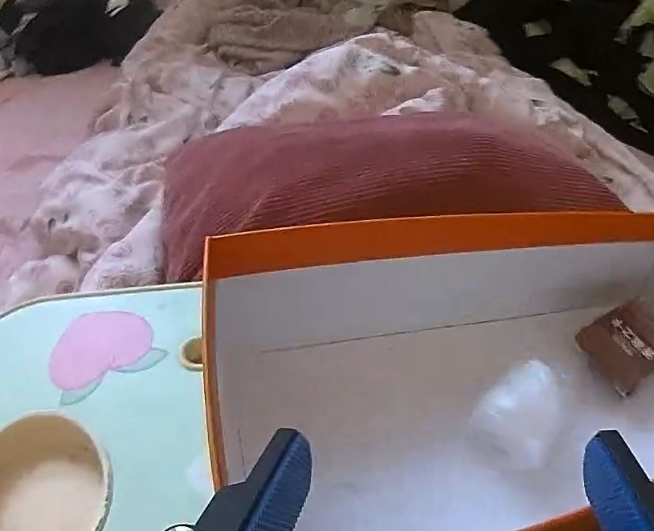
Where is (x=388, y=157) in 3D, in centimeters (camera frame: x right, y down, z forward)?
(3.7, -6.8, 30.8)

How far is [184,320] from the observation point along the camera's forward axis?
0.247 meters

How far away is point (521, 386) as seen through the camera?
0.186 metres

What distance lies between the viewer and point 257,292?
206 millimetres

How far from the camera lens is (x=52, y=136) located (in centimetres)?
77.3

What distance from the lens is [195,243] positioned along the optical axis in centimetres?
31.4

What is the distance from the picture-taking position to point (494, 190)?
29.6 centimetres

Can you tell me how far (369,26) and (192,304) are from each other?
0.984 meters

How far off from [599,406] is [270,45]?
3.045 ft

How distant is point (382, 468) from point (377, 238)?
0.303 ft

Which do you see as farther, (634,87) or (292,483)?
(634,87)

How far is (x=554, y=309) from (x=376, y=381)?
0.107m

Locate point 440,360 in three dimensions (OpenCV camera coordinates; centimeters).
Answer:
(5.2, 4.3, 22.0)

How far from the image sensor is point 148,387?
0.700ft

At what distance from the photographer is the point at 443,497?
0.168 metres

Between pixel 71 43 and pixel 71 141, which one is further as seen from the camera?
pixel 71 43

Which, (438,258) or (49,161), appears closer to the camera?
(438,258)
